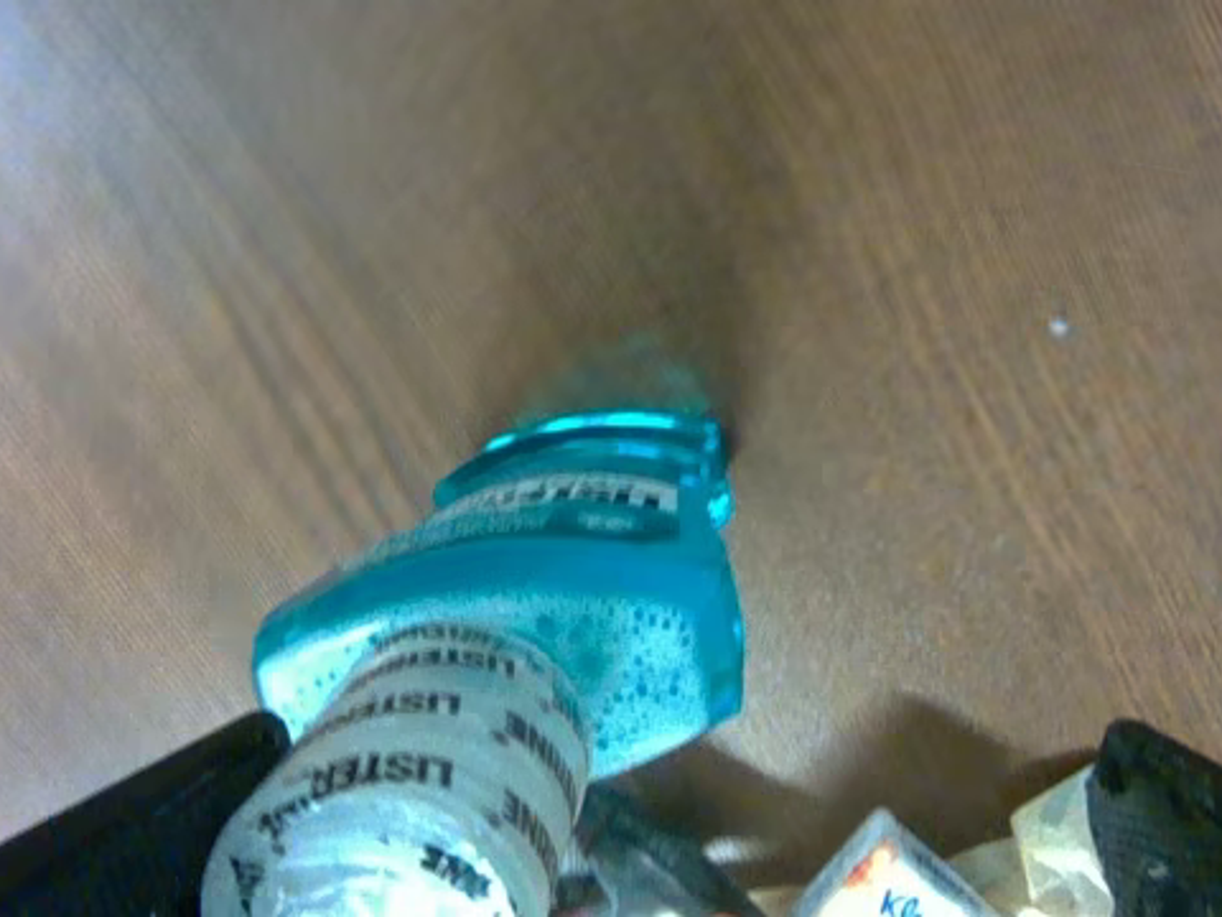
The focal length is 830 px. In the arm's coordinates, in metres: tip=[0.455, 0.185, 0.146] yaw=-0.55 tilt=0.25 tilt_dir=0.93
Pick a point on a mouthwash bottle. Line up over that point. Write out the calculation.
Mouthwash bottle: at (574, 587)
Where the gripper would land: (688, 670)
Offset right in the image: about -0.016 m
Offset up in the image: about 0.013 m
Image right, in the arm's axes = (cos(yaw), sin(yaw)) = (cos(-0.55), sin(-0.55)) = (0.853, -0.523)
Image up, in the arm's axes = (-sin(yaw), cos(yaw)) = (0.523, 0.853)
Move = offset right * image right + offset up * image up = -0.016 * (0.853, -0.523) + 0.013 * (0.523, 0.853) = (-0.007, 0.019) m
New position = tip + move = (0.455, 0.185) + (-0.007, 0.019) = (0.448, 0.204) m
Distance to move = sqrt((-0.007)^2 + 0.019^2) = 0.02025 m
Already lined up (within 0.02 m)? 0.02025 >= 0.02, so no
